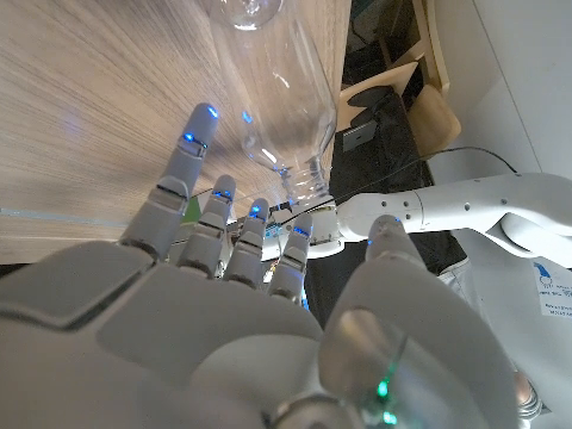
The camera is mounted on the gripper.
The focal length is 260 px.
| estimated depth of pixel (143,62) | 20.5 centimetres |
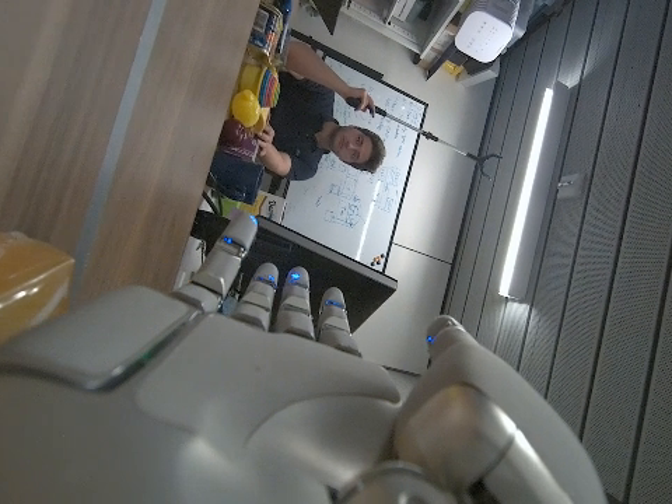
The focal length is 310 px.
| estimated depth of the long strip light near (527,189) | 165.0 centimetres |
